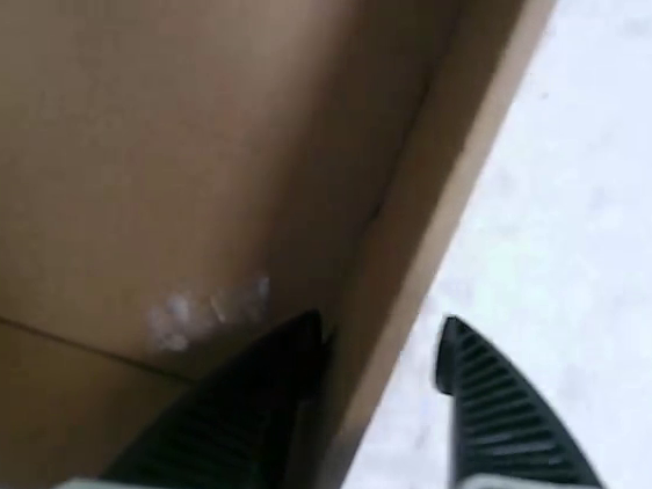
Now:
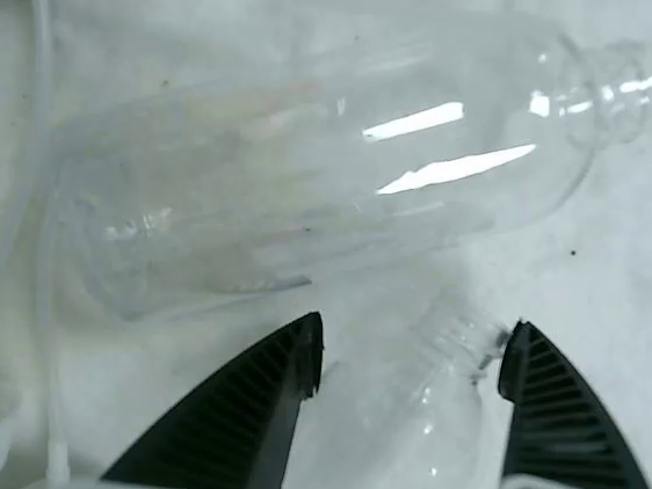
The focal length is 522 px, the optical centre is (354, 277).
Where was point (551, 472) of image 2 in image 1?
on the gripper
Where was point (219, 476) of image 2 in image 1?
on the gripper
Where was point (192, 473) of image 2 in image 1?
on the gripper
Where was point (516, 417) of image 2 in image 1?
on the gripper
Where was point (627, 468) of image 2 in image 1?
on the gripper
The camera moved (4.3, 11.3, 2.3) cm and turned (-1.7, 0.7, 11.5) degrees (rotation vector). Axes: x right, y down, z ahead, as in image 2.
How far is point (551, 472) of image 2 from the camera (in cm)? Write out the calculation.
In image 1: it moves with the camera, so can't triangulate
Estimated depth ≈ 8.1 cm
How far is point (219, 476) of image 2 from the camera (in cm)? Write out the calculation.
In image 1: it moves with the camera, so can't triangulate
Estimated depth ≈ 8.2 cm
